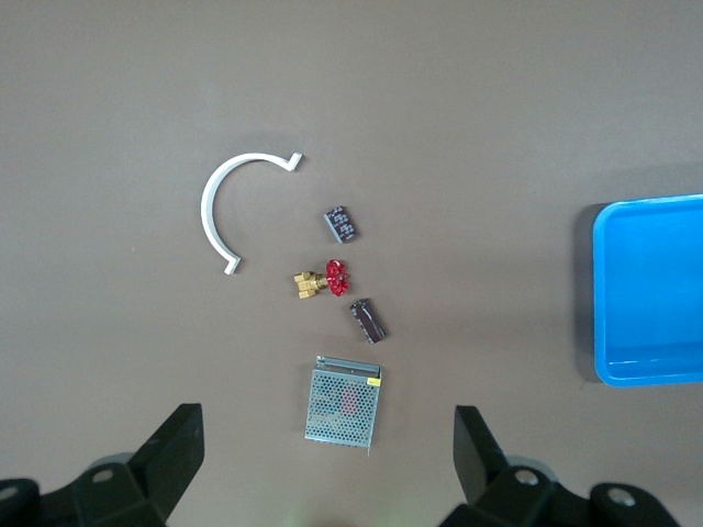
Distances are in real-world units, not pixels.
distance from the point at (96, 372) to the point at (316, 238) is roughly 414 millimeters
As far as I can tell, the point at (494, 205) is 602 millimeters from the camera.
As far as I can tell, the point at (66, 58) is 599 millimeters from the camera.
